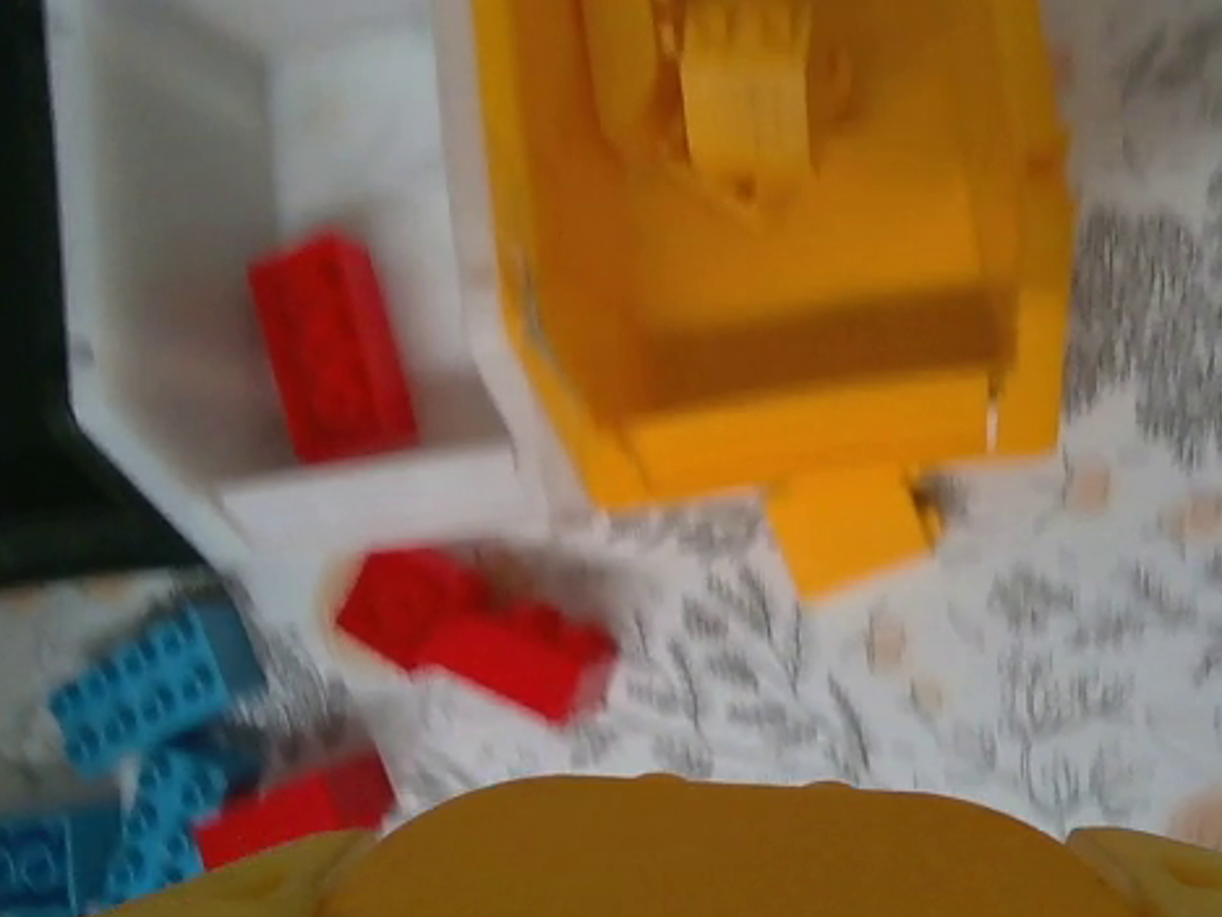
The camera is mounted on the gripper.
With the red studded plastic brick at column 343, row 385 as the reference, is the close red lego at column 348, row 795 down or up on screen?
Down
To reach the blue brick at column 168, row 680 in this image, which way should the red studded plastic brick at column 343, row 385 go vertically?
Down
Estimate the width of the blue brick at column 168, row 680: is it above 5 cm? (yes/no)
No
